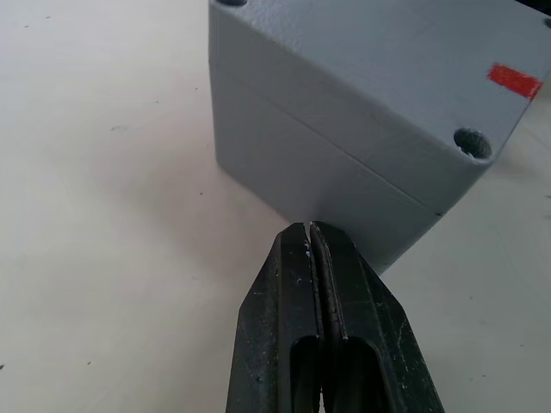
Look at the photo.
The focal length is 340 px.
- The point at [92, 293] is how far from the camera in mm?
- 97 millimeters
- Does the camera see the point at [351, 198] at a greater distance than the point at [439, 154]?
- Yes
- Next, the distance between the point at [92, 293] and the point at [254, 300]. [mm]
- 58 millimeters
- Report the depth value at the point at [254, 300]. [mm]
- 65 millimeters
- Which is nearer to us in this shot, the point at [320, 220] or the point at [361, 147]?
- The point at [361, 147]
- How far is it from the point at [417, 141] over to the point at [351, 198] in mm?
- 23 millimeters
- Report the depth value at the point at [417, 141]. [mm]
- 63 millimeters
